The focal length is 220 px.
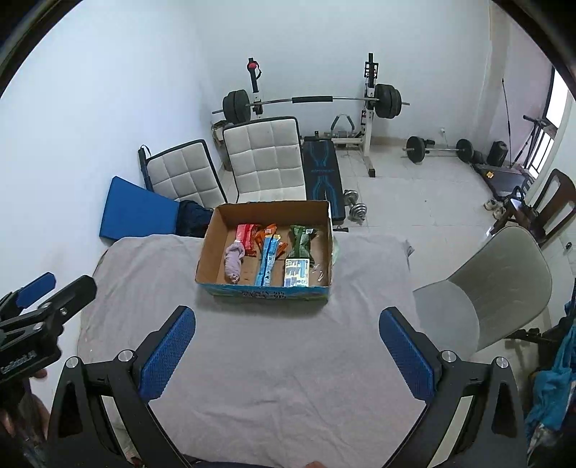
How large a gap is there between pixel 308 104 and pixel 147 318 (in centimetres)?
199.5

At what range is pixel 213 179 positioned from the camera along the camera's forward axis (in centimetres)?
106.6

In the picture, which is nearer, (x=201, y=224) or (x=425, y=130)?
(x=201, y=224)

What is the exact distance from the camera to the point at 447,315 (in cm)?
72.5

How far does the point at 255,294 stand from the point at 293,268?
11.3 centimetres

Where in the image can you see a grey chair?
(493, 292)

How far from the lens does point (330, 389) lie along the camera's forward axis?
0.413 meters

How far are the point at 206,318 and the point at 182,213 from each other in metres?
0.720

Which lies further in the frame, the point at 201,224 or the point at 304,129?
the point at 304,129

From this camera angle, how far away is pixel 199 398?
402 mm

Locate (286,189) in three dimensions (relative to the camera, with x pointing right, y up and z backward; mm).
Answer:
(-37, 302, -1182)

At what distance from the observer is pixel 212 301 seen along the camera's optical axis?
553 millimetres

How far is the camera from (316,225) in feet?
2.110

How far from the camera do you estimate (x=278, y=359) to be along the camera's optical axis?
0.462 meters

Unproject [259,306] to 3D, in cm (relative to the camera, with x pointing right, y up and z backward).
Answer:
(-8.6, -15.9, -54.0)

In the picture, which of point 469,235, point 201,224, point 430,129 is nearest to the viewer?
point 201,224

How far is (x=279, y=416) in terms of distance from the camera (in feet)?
1.255

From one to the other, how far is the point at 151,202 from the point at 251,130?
23.80 inches
